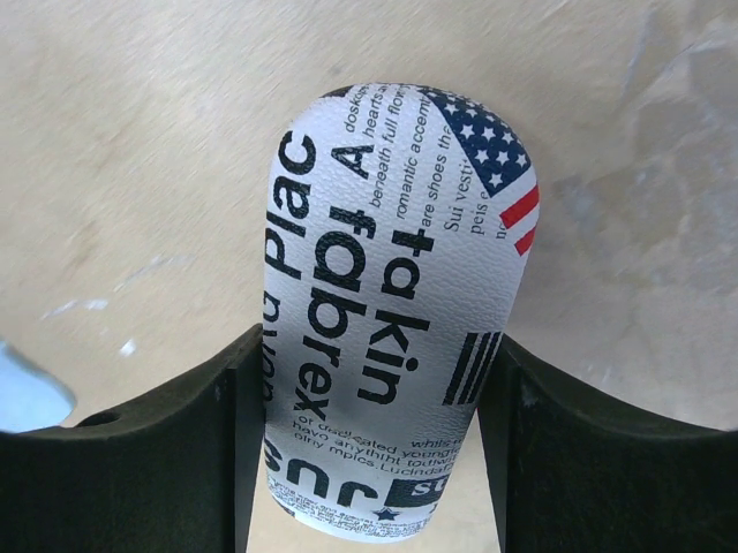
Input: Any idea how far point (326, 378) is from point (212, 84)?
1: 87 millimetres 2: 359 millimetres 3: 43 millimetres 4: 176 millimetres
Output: 1
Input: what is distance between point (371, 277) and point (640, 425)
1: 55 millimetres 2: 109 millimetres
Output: 1
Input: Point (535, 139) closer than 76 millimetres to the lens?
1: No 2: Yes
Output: 1
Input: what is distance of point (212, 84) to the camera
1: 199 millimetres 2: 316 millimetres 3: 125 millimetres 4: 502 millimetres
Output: 3
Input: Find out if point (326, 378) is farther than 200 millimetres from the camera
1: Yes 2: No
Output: 2
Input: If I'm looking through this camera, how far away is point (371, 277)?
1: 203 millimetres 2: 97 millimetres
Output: 2
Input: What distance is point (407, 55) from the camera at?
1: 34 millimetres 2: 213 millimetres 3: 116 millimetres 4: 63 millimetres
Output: 3
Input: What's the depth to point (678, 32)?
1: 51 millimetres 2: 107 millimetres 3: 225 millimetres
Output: 2
